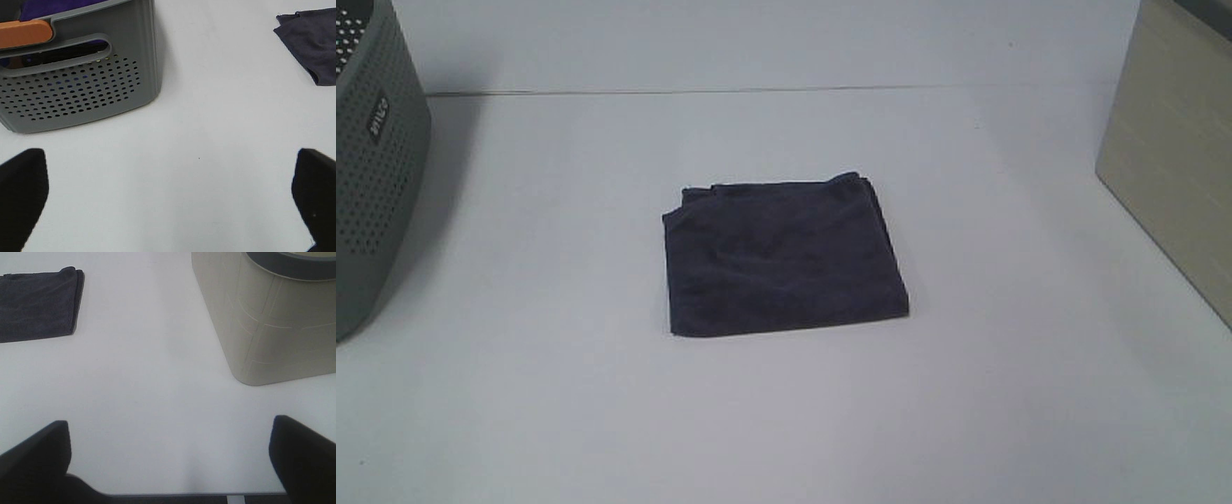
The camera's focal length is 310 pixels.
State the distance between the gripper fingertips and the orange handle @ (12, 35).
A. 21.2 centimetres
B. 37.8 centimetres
A.
